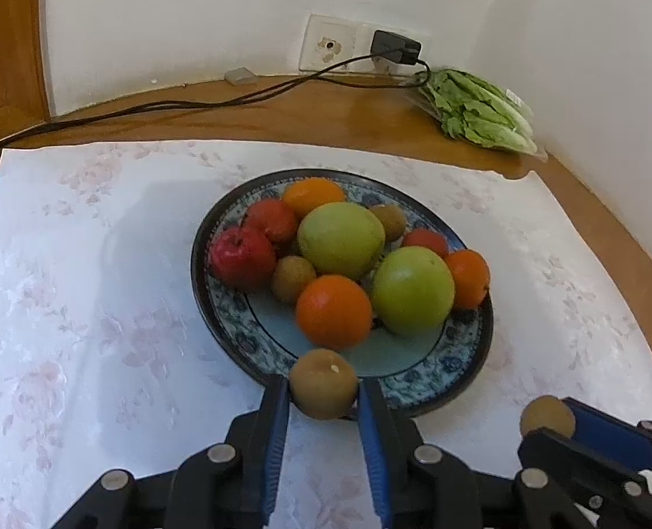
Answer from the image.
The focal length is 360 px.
the point at (433, 189) depth (centimetres) = 31.4
the point at (433, 189) to the point at (186, 446) dist (centimetres) = 28.6
the point at (218, 40) camera distance (centimetres) = 35.6
